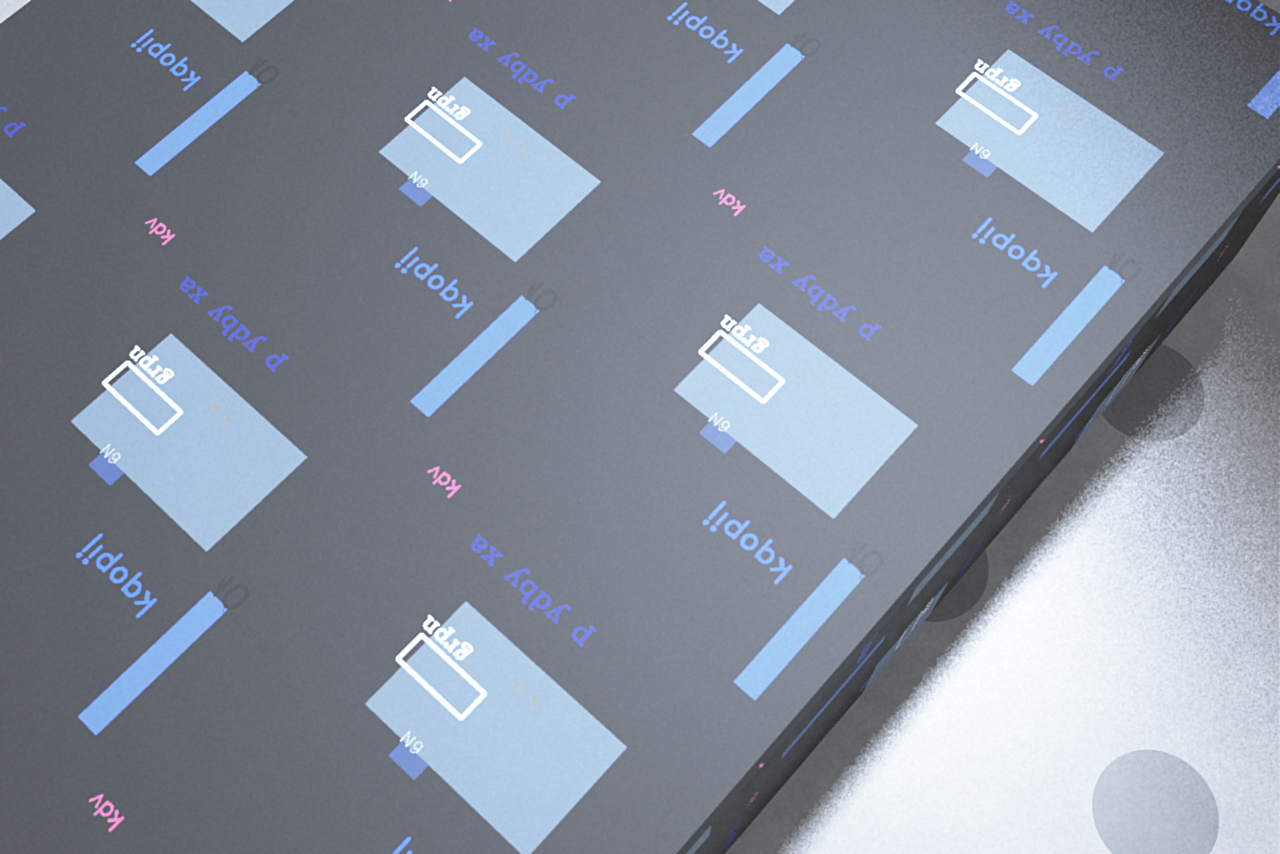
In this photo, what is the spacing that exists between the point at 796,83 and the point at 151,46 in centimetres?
9.5

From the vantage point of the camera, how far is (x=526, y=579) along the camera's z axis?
0.19 m

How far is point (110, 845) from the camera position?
6.85 inches

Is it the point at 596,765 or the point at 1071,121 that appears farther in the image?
the point at 1071,121

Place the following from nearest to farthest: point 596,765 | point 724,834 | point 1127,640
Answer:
point 596,765, point 724,834, point 1127,640

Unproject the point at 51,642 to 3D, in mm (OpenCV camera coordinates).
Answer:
(-73, 27, 184)

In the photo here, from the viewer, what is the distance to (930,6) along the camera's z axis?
0.724 ft

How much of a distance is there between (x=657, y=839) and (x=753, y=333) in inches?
2.65

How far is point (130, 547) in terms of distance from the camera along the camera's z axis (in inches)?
7.43

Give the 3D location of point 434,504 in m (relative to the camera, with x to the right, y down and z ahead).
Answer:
(-0.026, 0.010, 0.190)

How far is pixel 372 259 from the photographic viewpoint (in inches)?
8.07

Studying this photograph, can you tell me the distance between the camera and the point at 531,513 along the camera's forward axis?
7.47 inches

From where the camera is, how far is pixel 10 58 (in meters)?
0.22

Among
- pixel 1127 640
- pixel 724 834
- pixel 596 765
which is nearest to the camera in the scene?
pixel 596 765

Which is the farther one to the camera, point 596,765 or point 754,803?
point 754,803

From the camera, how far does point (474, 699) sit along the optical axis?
180mm

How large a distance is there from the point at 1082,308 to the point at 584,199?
6.9 centimetres

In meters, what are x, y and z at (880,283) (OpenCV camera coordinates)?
(0.033, -0.019, 0.202)

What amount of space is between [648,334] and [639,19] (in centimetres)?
5.2

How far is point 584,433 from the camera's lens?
0.19 meters

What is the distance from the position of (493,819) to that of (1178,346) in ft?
0.50

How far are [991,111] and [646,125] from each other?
0.162 feet
